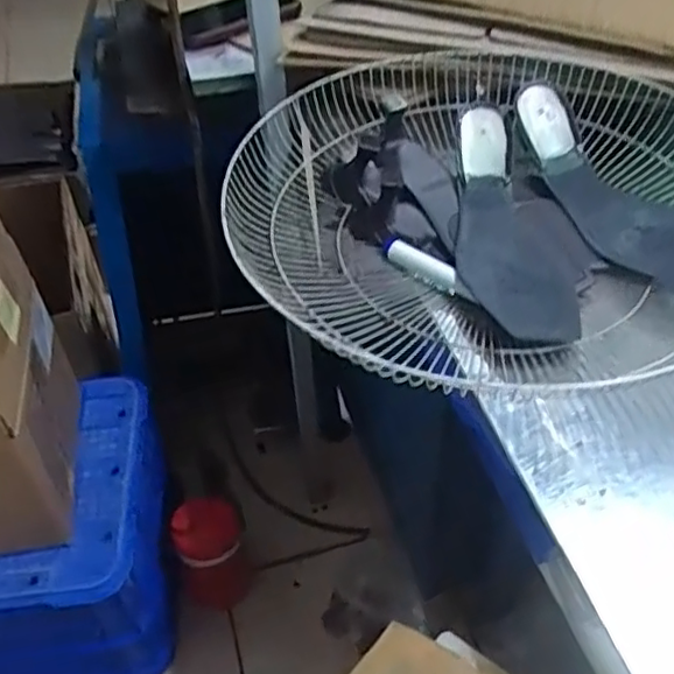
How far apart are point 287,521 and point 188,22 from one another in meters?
0.847

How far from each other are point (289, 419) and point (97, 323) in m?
0.535

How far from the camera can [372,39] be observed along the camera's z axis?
703mm

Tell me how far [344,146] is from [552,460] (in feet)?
1.222

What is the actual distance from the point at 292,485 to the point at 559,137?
1.004m

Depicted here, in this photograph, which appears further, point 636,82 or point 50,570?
point 50,570

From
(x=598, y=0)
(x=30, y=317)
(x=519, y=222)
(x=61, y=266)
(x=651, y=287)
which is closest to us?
(x=651, y=287)

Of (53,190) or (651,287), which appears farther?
(53,190)

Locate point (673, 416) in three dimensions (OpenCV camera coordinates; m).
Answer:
(0.235, 0.056, 0.492)

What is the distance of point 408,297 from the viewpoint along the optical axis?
582 mm

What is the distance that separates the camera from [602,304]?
0.563 m

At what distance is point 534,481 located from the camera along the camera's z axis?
464mm

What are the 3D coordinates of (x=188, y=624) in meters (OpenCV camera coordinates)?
(-0.260, 0.503, 1.253)

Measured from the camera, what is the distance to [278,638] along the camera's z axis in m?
1.221

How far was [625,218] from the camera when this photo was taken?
612 millimetres

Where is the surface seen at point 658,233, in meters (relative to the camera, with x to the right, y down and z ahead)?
(0.269, -0.086, 0.601)

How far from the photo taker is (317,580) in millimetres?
1280

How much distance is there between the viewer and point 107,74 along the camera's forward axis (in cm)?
97.8

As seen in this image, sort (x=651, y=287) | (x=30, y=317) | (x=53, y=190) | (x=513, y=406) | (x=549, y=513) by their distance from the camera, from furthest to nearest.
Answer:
(x=53, y=190) → (x=30, y=317) → (x=651, y=287) → (x=513, y=406) → (x=549, y=513)

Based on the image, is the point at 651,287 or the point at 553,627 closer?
the point at 651,287

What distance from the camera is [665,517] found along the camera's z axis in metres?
0.440

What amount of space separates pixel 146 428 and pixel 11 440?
0.351 m

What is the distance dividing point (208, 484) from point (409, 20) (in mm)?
926
